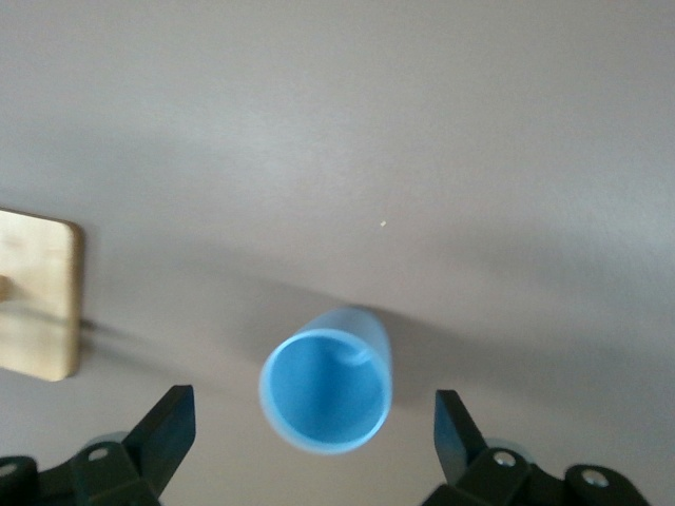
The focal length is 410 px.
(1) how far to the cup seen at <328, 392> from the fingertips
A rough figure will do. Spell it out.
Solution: six inches
